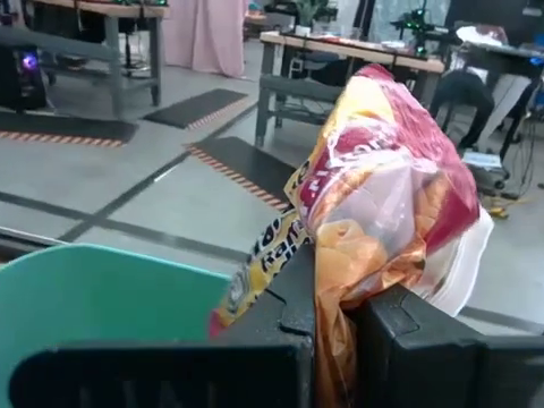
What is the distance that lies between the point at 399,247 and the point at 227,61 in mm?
5316

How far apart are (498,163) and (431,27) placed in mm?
1191

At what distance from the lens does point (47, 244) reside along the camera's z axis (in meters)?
0.320

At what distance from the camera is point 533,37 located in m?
2.505

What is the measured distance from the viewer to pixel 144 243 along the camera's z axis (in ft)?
5.786

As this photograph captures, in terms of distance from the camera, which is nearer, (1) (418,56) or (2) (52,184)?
(2) (52,184)

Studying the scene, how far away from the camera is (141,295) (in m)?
0.226

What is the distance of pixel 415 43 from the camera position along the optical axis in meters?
2.605

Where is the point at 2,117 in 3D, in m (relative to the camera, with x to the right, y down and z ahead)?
(-2.015, -0.651, 2.894)

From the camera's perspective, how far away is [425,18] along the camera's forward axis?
293.1 cm

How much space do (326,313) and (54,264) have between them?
0.642 feet

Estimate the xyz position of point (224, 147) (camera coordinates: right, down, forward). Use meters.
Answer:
(-0.355, -0.430, 2.854)

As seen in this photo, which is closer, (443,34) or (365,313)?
(365,313)

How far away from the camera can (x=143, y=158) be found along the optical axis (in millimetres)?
2564

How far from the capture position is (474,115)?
10.300ft

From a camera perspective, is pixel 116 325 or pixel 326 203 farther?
pixel 116 325

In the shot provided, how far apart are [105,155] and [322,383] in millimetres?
2707

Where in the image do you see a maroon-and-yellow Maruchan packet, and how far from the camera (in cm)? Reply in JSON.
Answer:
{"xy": [384, 180], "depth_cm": 8.7}
